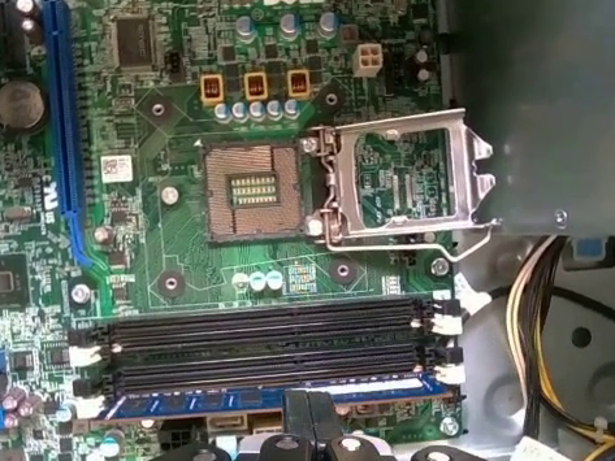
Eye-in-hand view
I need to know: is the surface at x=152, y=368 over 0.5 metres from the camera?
No.

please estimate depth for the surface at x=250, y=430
About 0.211 metres.

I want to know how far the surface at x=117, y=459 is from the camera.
About 0.215 metres.

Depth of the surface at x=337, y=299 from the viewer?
About 0.226 metres.

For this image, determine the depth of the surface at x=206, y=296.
About 0.220 metres.

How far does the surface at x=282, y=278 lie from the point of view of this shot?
About 0.223 metres.

